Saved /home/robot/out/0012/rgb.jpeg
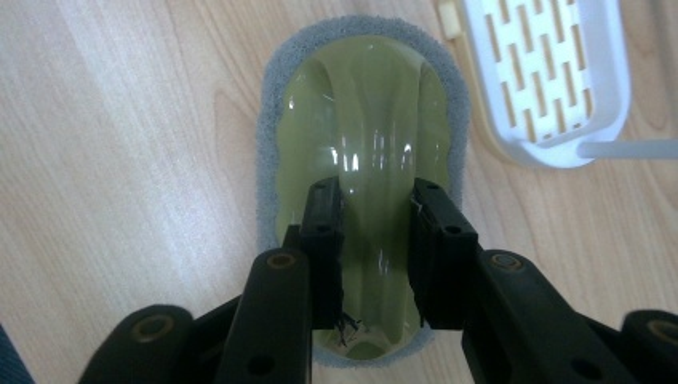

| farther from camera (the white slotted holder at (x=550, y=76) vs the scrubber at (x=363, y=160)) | the white slotted holder |
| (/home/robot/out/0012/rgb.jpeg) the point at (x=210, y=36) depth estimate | 152 millimetres |
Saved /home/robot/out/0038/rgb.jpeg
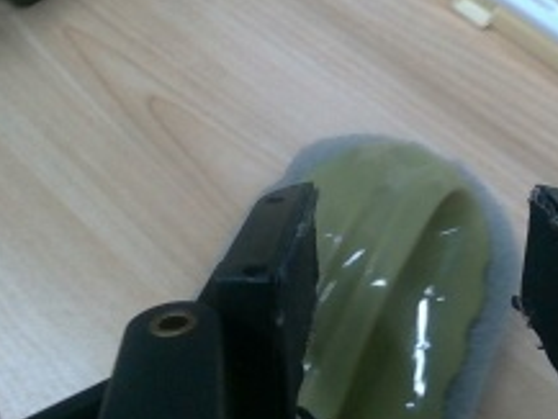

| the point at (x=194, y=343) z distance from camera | 69 millimetres |
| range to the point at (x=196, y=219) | 188 millimetres |
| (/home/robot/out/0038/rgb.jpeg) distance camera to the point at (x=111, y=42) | 226 millimetres |
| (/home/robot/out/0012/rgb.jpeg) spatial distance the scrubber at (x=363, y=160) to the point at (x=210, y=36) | 104 millimetres |
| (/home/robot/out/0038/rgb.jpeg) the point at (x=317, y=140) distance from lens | 198 millimetres |
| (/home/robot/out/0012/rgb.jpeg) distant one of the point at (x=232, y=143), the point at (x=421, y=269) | the point at (x=232, y=143) |
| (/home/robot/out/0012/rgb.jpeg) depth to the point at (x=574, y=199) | 194 millimetres |
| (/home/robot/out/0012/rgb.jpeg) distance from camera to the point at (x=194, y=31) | 151 millimetres |
